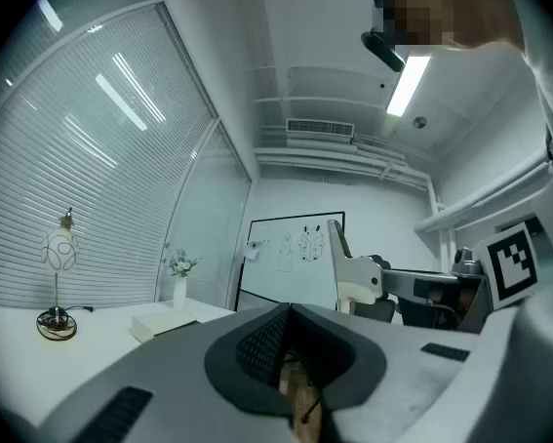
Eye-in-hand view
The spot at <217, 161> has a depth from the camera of 4.4 ft.
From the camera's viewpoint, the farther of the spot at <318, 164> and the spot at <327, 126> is the spot at <318, 164>.
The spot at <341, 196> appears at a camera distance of 6.9 ft.
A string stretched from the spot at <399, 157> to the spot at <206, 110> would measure 8.2 ft.
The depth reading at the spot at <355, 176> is 7.2 ft.
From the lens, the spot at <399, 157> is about 5.6 ft away.
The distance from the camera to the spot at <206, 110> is 3.4 ft.
